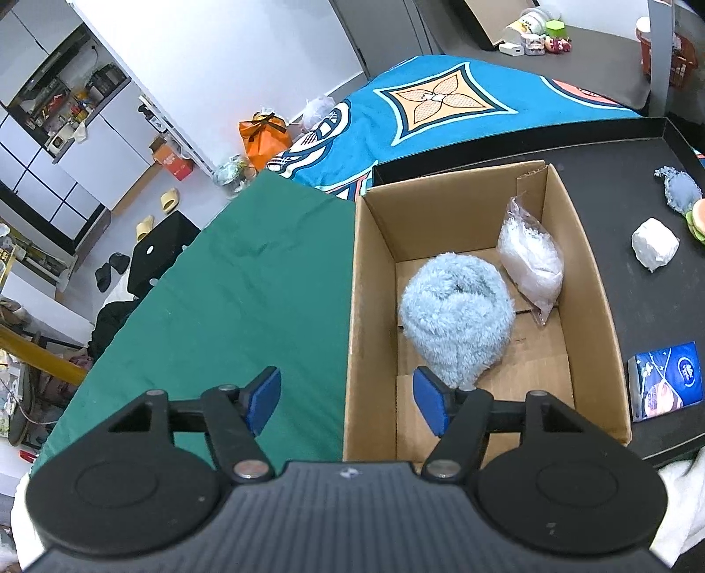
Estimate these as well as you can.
What's the z-distance of pixel (114, 386) from the camera?
=> 0.407 m
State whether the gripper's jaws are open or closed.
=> The gripper's jaws are open.
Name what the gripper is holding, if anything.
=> Nothing
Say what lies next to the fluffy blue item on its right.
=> A clear plastic bag with white contents is next to the fluffy blue item.
Compare the depth of the fluffy blue roll @ (456, 309) and the cardboard box @ (372, 265). Which is farther?
=> the cardboard box
How far does the camera sit from pixel (90, 416)?
=> 0.400 m
